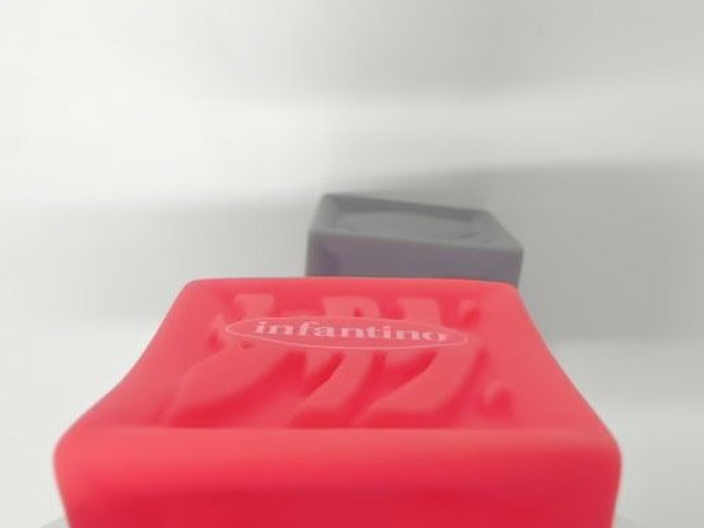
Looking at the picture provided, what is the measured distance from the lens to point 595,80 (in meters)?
0.208

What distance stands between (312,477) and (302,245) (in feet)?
0.521

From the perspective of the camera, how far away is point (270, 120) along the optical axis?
21.4cm

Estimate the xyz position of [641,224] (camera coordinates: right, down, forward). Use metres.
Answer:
(0.092, -0.012, 0.219)

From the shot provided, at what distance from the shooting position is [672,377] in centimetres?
23.2

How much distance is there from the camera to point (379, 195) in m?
0.219

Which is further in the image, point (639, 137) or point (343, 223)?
point (639, 137)

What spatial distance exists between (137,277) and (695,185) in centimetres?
18.1

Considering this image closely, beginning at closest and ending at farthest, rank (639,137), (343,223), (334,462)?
(334,462)
(343,223)
(639,137)

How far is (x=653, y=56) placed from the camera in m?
0.206

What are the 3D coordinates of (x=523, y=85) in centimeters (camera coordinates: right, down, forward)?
(5.2, -5.4, 20.9)

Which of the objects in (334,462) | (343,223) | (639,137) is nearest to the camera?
(334,462)

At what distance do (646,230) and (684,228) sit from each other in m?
0.012

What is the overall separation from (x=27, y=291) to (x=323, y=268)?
0.384 ft

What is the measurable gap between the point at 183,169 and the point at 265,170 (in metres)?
0.026

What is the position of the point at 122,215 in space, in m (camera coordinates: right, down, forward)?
(-0.074, -0.016, 0.223)

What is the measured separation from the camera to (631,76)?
208 mm

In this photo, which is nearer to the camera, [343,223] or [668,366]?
[343,223]

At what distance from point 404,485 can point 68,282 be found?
0.622 ft

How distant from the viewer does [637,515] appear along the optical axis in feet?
0.809

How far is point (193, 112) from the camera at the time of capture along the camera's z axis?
214mm

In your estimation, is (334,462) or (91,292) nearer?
(334,462)

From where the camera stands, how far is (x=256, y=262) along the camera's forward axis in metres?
0.226
